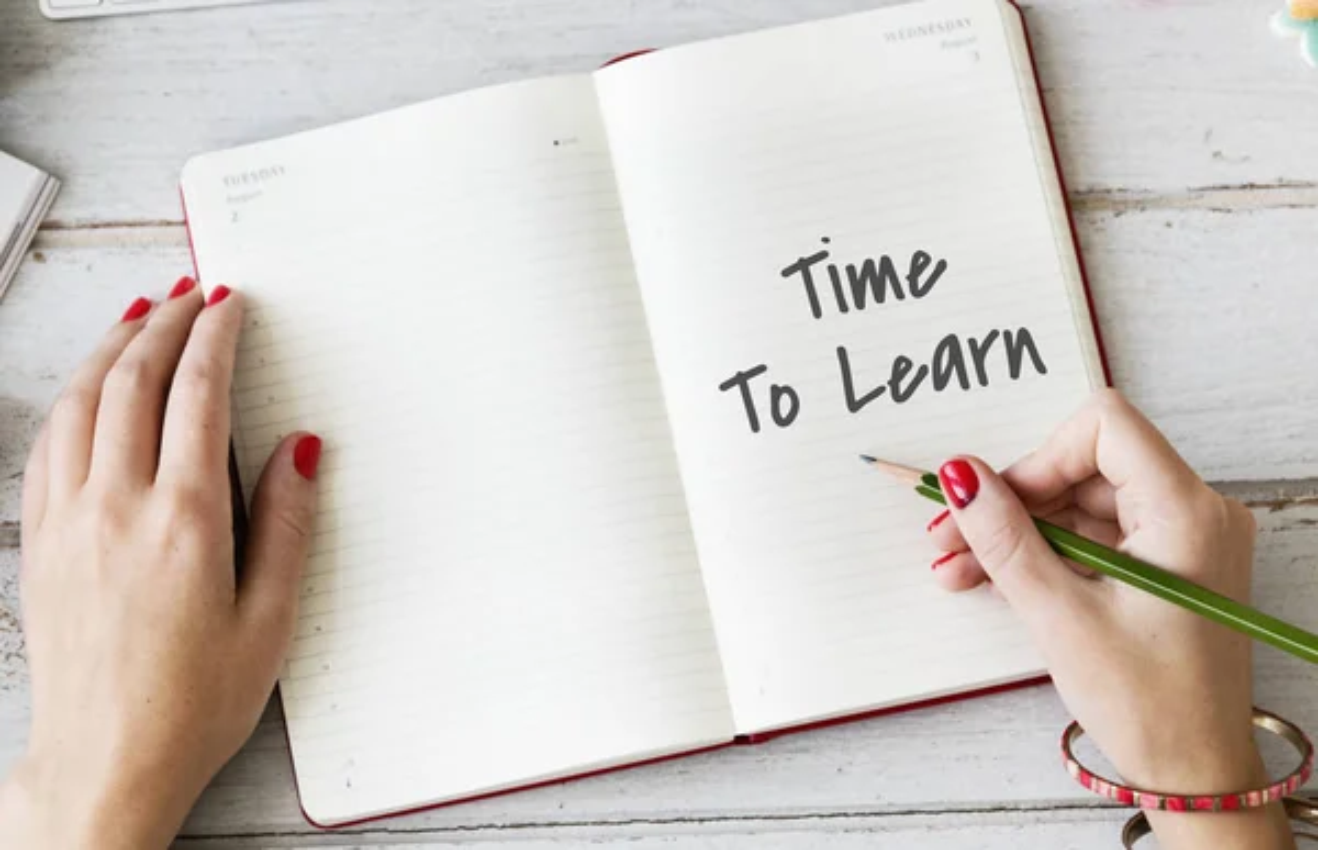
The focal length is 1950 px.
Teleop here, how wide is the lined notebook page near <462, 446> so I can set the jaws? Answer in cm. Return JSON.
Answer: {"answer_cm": 12.8}
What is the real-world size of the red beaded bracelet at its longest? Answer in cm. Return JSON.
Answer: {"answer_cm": 6.7}
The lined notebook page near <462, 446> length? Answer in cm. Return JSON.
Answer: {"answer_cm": 20.7}
